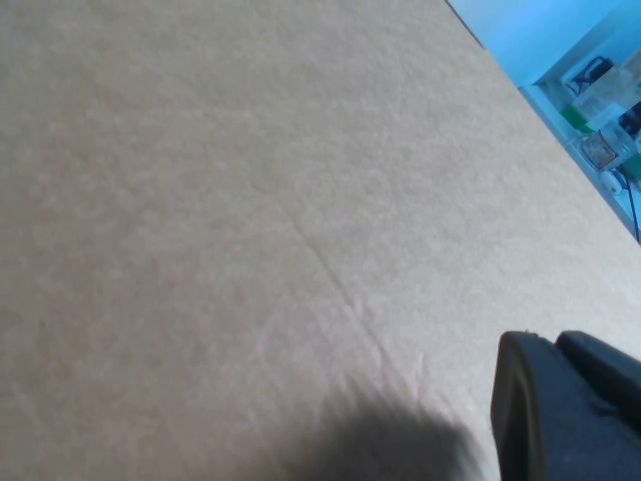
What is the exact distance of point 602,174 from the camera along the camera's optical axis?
1.077 metres

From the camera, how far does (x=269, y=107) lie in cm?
15.1

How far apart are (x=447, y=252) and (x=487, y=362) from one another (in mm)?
30

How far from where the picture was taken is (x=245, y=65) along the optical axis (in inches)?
6.11

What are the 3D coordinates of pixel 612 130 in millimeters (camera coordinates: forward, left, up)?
(1120, -527, 211)

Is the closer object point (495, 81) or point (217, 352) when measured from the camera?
point (217, 352)

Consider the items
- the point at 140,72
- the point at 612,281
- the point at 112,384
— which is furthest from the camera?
the point at 612,281

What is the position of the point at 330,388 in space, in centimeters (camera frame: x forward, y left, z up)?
(11.4, -0.1, -2.7)

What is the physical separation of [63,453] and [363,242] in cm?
7.8

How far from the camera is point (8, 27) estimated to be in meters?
0.123

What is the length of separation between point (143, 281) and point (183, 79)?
0.056 m

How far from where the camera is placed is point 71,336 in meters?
0.095

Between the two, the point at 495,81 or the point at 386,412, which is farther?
the point at 495,81

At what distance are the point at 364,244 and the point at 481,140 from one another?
0.240ft

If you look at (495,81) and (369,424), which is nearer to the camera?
(369,424)

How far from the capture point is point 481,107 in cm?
20.4

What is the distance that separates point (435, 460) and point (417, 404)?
0.011 m

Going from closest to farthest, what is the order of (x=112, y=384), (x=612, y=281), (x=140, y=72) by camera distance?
(x=112, y=384)
(x=140, y=72)
(x=612, y=281)

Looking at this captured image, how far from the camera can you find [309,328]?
4.71 inches

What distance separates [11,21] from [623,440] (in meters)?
0.133

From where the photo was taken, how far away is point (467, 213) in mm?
168

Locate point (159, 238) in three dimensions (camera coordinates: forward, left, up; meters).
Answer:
(0.113, 0.030, 0.001)

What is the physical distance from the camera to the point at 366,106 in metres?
0.172
